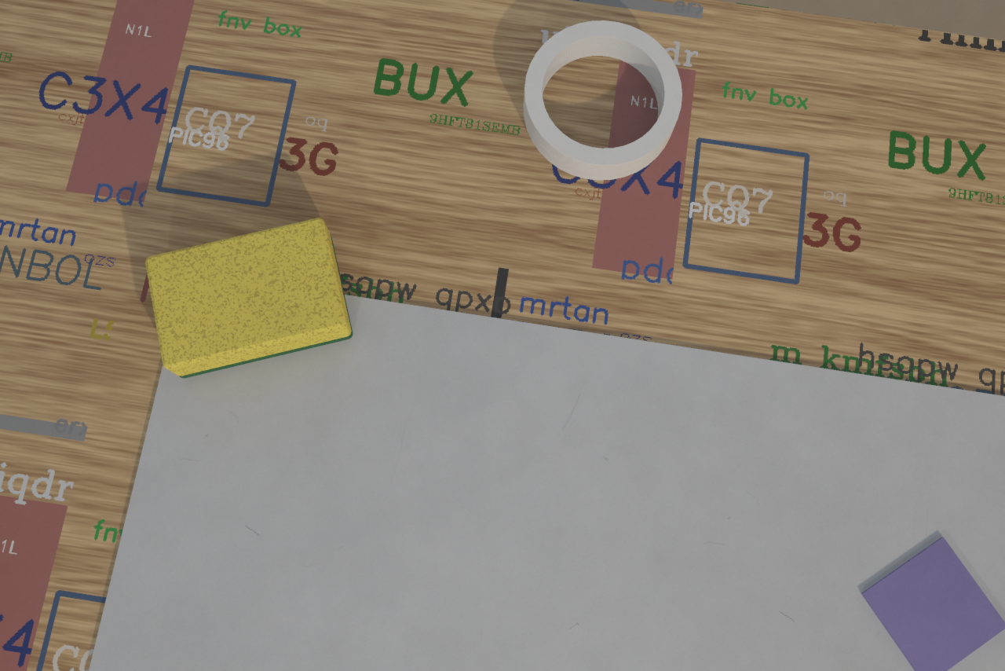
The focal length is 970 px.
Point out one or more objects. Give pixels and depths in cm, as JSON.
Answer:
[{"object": "sponge", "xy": [247, 298], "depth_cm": 55.5}]

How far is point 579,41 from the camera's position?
0.609 metres

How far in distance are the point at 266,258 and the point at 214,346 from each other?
2.31 inches

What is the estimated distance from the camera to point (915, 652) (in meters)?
0.542

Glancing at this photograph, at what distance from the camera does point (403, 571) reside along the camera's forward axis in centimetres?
55.2

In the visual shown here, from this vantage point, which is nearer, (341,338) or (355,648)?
(355,648)

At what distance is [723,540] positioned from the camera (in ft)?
1.829

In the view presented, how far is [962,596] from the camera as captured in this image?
0.549 m

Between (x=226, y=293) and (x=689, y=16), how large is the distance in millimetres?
348

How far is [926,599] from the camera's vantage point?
0.548 m

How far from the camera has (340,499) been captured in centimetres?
56.0

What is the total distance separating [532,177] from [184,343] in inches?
9.18

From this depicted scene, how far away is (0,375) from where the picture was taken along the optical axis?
0.578 meters

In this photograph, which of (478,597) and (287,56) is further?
(287,56)

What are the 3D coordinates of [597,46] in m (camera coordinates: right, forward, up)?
(0.061, 0.620, 0.185)

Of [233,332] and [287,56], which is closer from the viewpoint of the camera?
[233,332]

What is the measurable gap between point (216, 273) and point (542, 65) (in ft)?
0.774

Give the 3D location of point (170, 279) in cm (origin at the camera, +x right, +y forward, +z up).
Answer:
(-19.1, 55.8, 3.2)
